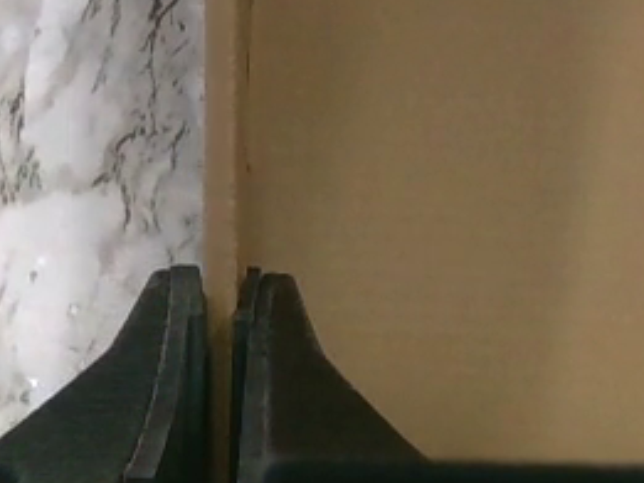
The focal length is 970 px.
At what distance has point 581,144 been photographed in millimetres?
198

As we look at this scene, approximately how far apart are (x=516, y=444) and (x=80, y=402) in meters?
0.130

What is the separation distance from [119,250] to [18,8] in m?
0.057

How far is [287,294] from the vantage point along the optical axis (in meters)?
0.131

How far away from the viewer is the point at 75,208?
8.15 inches

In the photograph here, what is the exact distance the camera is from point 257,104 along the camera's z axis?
194mm

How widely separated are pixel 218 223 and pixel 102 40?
0.291ft

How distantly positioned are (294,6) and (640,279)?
90mm

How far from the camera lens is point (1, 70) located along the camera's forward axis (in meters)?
0.205

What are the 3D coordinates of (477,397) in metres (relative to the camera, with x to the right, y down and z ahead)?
(0.031, 0.032, 0.202)

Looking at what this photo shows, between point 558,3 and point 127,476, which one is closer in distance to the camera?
point 127,476

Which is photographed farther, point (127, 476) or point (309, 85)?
point (309, 85)

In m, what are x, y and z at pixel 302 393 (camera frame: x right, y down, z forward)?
(-0.002, 0.015, 0.096)

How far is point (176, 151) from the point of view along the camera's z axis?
0.208 m

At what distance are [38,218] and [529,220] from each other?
10.4 cm

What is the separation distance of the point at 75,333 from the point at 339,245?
0.061m

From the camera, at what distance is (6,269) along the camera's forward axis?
207mm

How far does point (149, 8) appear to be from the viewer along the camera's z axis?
0.206m

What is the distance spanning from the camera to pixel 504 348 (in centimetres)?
20.1

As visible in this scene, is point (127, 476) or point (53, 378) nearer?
point (127, 476)

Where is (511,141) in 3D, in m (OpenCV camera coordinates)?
(0.038, -0.021, 0.198)
